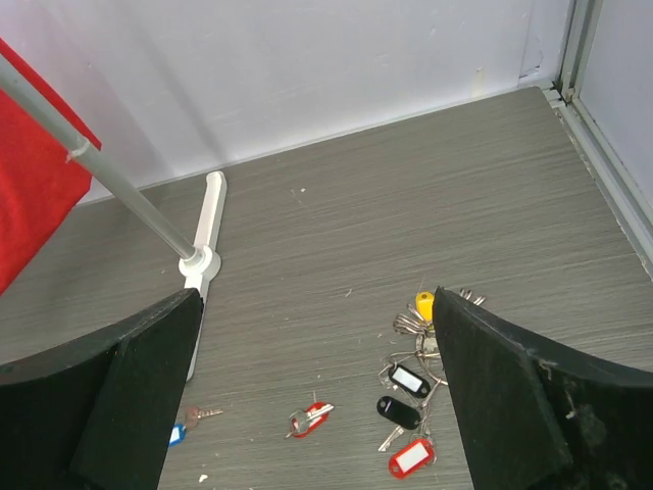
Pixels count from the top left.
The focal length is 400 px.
**In Hebrew reading order, which of the yellow-tagged key located at <424, 298> or the red tag located at <318, 405> would be read last?**
the red tag

**A speaker who always confuses left and right asks for 'the right one' of the red tag located at <318, 405> and the red-tagged key located at <418, 453> in this picture. Which do they actually want, the red tag located at <318, 405> or the red-tagged key located at <418, 453>?**
the red tag

